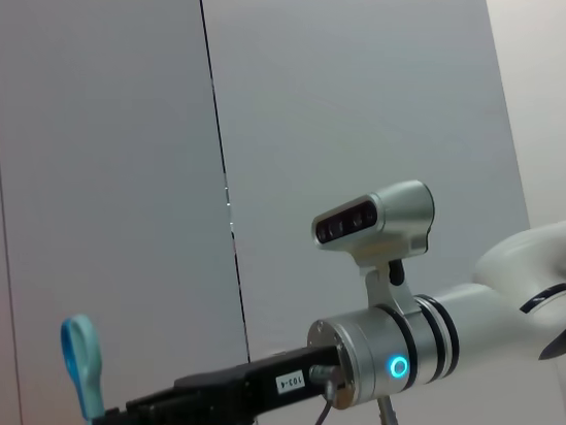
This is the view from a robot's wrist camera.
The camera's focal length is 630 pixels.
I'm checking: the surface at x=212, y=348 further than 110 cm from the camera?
no
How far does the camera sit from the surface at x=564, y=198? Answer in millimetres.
around 2362 mm
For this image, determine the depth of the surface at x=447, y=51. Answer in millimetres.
around 837 mm
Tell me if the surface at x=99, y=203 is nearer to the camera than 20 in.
no
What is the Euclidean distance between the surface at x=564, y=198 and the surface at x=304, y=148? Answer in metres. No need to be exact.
around 1.78 m
